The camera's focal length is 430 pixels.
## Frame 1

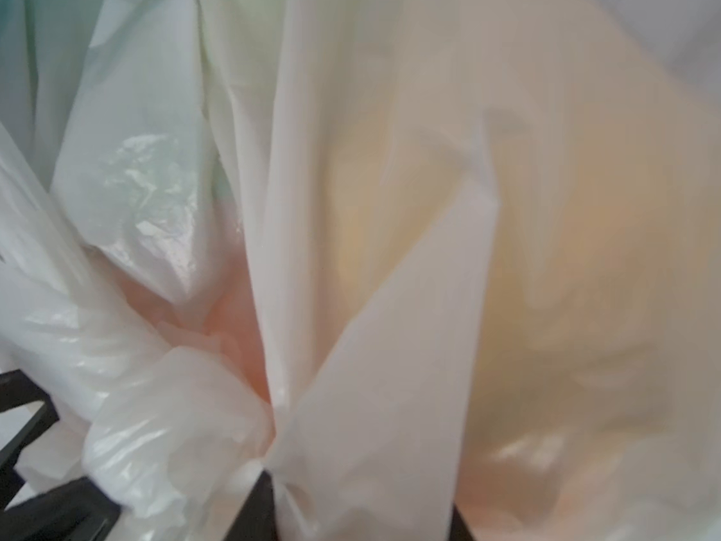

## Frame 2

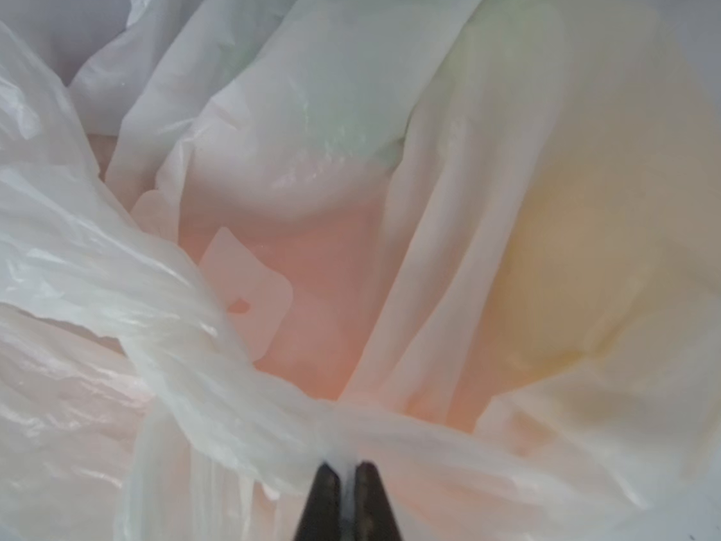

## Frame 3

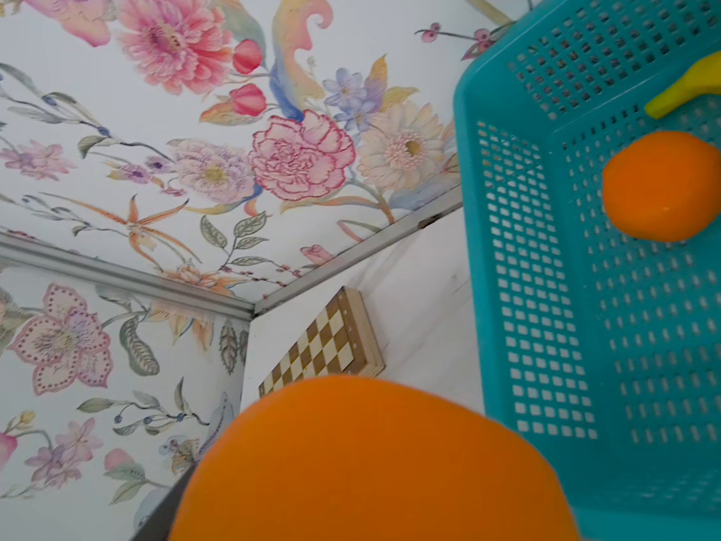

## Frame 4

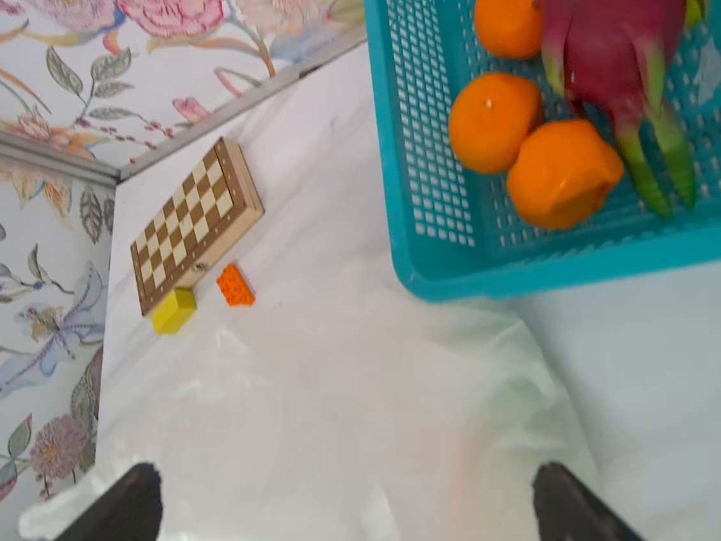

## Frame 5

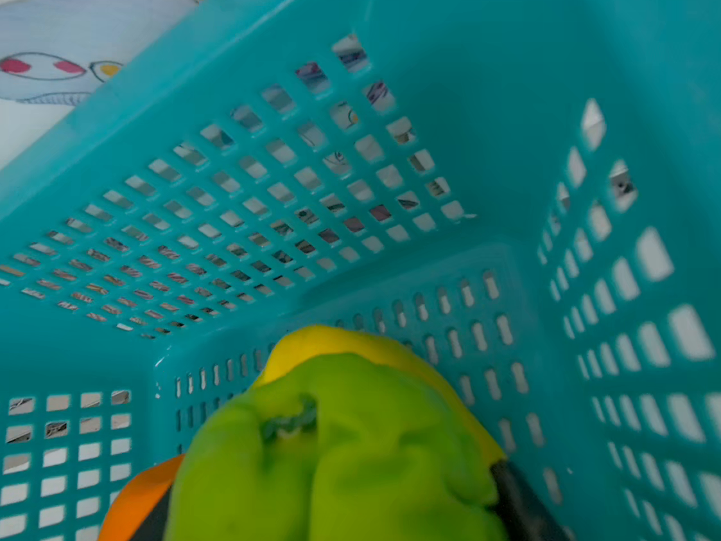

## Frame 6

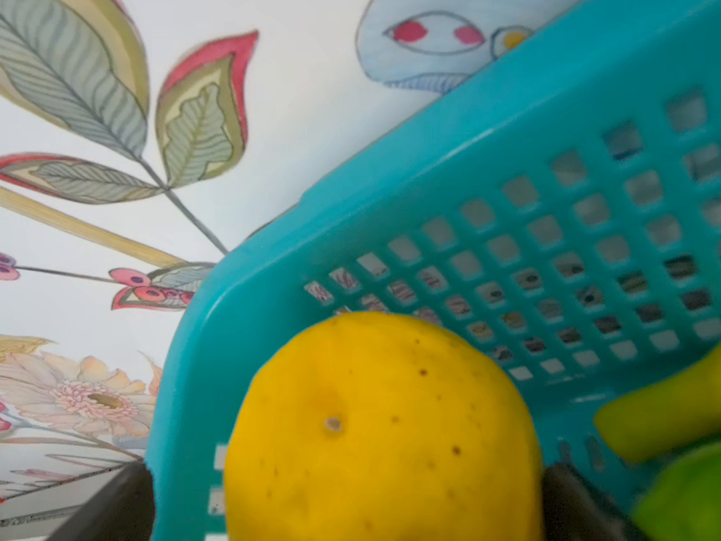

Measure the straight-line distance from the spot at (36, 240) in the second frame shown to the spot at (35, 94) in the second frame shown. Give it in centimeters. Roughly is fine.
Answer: 4 centimeters
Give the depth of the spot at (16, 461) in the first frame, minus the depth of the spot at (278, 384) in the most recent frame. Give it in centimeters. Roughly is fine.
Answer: 4 centimeters
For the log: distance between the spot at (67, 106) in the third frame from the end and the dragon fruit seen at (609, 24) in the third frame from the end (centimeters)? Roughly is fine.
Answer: 71 centimeters
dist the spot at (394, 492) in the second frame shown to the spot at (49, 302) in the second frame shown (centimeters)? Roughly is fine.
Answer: 11 centimeters
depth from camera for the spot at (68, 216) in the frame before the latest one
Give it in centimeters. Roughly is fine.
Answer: 13 centimeters
